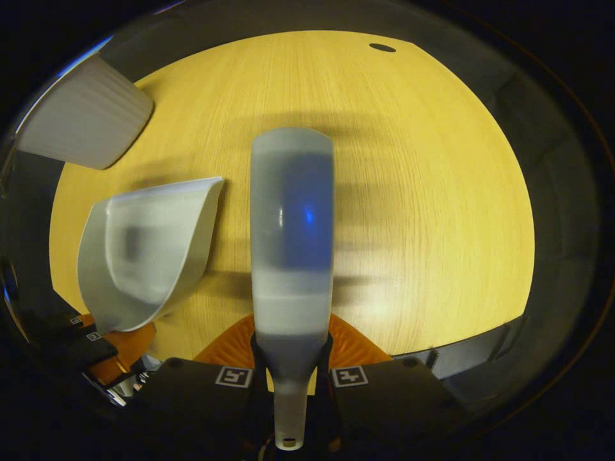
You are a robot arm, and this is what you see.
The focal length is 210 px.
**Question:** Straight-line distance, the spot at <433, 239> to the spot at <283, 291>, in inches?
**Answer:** Around 6.1 inches.

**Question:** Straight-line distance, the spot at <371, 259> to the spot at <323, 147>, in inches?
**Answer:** Around 4.7 inches.

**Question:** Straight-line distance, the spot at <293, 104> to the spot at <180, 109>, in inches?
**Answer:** Around 6.7 inches.

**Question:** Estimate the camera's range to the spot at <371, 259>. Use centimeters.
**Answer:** Around 17.3 centimeters.

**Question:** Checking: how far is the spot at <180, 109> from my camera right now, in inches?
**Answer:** Around 8.5 inches.

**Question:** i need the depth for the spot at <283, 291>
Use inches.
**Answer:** Around 3.3 inches.

